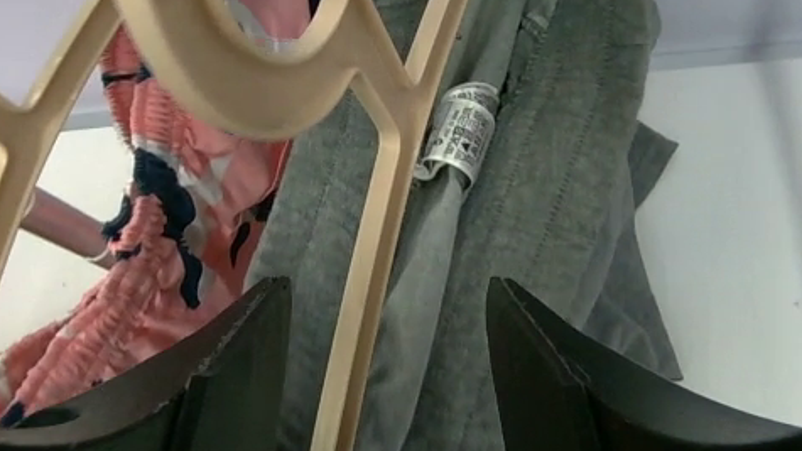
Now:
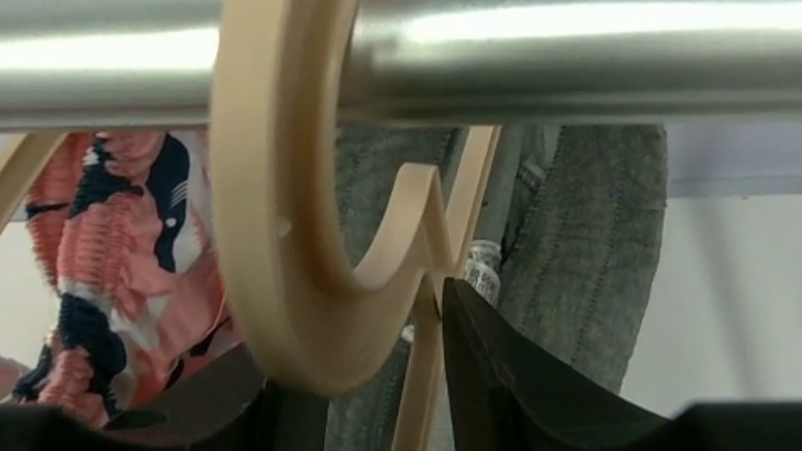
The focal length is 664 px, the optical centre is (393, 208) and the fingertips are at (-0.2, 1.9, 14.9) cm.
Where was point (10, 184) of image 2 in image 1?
[85, 51]
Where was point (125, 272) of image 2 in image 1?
[189, 134]
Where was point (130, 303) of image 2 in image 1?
[195, 162]
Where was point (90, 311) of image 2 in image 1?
[160, 165]
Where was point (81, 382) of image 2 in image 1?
[157, 225]
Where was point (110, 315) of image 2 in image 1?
[178, 170]
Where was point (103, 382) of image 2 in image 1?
[176, 230]
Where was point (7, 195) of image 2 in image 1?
[83, 59]
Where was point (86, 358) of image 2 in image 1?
[159, 206]
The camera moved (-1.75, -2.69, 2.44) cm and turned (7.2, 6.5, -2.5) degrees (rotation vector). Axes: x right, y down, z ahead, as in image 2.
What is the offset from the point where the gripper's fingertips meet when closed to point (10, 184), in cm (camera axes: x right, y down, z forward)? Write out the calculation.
Same point in image 1: (85, 51)
Lens distortion: small
Corrected for the turn = (85, 51) rotated by (-7.2, -6.5, 2.5) degrees = (2, 115)
Parallax in y = 115 − 184 = -69 px
Pixels from centre = 115 − 208 = -93 px
Depth = (focal length × move down − pixels from centre × move ahead) ÷ parallax = (664 × (-2.69) − (-93) × 2.44) ÷ (-69) = (-1786.16 − (-226.92)) ÷ (-69) = -1559.24 ÷ (-69) = 22.6 cm
Right of the camera ≈ -13.2 cm
Down from the camera ≈ -0.8 cm
Offset = (right, down, depth) − fingertips = (-13.2, -0.8, 22.6) − (-0.2, 1.9, 14.9) = (-13.0, -2.7, 7.7) cm
Would the fingertips close on that exact spot? no
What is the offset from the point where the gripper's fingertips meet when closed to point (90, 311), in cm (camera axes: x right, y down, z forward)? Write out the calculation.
Same point in image 1: (160, 165)
Lens distortion: small
Corrected for the turn = (160, 165) rotated by (-7.2, -6.5, 2.5) degrees = (72, 236)
Parallax in y = 236 − 311 = -75 px
Pixels from centre = 236 − 208 = 28 px
Depth = (focal length × move down − pixels from centre × move ahead) ÷ parallax = (664 × (-2.69) − 28 × 2.44) ÷ (-75) = (-1786.16 − 68.32) ÷ (-75) = -1854.48 ÷ (-75) = 24.7 cm
Right of the camera = (x − centre x) × depth ÷ focal length = (90 − 393) × 24.7 ÷ 664 = -11.3 cm
Down from the camera = (y − centre y) × depth ÷ focal length = (311 − 208) × 24.7 ÷ 664 = 3.8 cm
Offset = (right, down, depth) − fingertips = (-11.3, 3.8, 24.7) − (-0.2, 1.9, 14.9) = (-11.1, 1.9, 9.8) cm
Would the fingertips close on that exact spot? no
